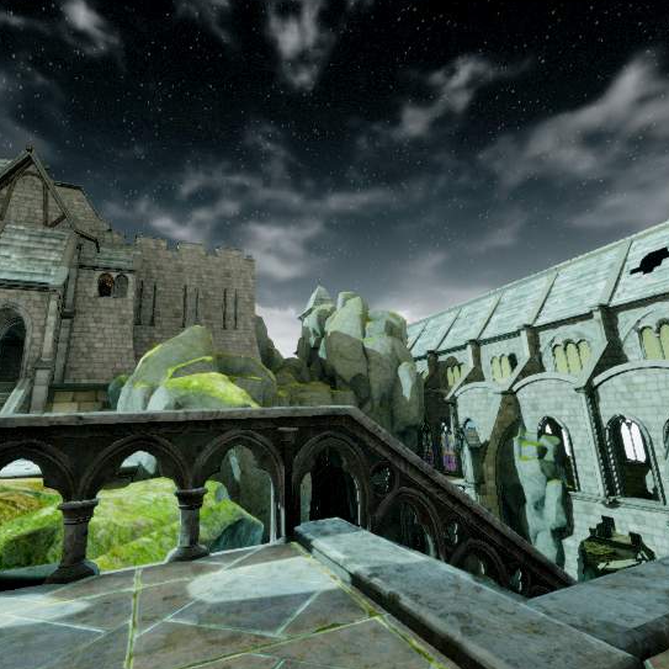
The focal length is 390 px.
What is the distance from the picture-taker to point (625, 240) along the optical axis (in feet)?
98.0

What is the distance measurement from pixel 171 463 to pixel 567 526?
28093mm

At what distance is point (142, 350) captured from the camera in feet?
97.8

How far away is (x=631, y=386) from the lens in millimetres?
22077

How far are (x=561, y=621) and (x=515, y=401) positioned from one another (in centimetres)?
2965

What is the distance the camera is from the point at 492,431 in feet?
89.9

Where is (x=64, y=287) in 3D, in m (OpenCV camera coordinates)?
(-16.56, -2.89, 23.90)

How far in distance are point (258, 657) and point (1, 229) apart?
32.2 metres

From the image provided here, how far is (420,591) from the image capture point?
2386 millimetres

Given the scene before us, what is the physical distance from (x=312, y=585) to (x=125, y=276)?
3010cm

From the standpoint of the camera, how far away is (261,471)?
39.9ft

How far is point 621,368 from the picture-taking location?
2244 cm

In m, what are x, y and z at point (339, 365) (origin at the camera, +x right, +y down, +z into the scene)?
(0.45, 2.81, 36.63)

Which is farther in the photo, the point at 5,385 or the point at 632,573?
the point at 5,385

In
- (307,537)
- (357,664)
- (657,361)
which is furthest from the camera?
(657,361)

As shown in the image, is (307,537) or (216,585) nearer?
(216,585)

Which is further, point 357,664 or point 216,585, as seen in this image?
point 216,585

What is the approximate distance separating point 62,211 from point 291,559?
32.1m

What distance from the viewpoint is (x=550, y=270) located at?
116 feet

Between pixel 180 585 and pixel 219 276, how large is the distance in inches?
1292

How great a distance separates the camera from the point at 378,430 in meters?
4.38

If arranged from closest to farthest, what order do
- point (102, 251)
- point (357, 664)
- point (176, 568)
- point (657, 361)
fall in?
1. point (357, 664)
2. point (176, 568)
3. point (657, 361)
4. point (102, 251)

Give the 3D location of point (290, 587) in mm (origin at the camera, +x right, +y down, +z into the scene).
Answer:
(-307, 1737, 2793)
